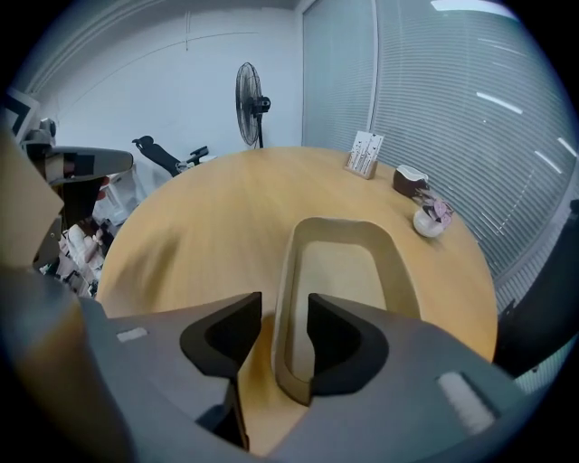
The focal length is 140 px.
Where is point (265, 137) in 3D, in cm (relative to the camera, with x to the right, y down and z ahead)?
(-29.0, -114.2, 148.9)

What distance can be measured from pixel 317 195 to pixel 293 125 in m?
1.690

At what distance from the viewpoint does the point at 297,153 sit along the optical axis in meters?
0.562

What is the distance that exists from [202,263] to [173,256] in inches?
2.13

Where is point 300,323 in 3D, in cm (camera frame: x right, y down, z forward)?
(1.1, 8.5, 11.0)

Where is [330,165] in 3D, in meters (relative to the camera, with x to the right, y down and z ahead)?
(0.146, -0.226, 0.444)

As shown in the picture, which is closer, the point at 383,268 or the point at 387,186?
the point at 383,268

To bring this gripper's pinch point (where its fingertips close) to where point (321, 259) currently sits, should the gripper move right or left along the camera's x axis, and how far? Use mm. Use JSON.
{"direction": "right", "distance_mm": 42}

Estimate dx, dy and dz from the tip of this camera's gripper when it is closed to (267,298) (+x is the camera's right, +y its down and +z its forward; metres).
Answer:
(-0.015, 0.016, 0.020)

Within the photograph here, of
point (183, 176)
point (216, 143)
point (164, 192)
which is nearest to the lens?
point (164, 192)

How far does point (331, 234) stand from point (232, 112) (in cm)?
191.4

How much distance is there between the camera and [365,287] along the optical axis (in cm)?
12.6

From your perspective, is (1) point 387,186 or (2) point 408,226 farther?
(1) point 387,186

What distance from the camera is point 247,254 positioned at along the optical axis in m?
0.167

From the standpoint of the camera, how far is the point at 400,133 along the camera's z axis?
1.744ft

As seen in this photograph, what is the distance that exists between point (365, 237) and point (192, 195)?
1.178 ft

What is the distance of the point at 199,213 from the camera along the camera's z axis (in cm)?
22.9

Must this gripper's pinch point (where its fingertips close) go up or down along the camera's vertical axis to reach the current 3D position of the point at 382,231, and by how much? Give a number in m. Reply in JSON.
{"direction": "up", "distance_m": 0.050}

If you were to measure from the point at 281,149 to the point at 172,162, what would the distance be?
142.1cm

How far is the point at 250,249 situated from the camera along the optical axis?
173 mm

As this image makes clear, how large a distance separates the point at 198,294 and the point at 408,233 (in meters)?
0.323

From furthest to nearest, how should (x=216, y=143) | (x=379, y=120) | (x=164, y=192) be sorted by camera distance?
(x=216, y=143), (x=379, y=120), (x=164, y=192)

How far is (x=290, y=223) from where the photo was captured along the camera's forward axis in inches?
8.31

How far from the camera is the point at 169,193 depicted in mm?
304

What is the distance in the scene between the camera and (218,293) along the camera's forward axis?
0.127 metres

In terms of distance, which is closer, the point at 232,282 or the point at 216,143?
the point at 232,282

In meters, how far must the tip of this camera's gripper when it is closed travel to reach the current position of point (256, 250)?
0.079
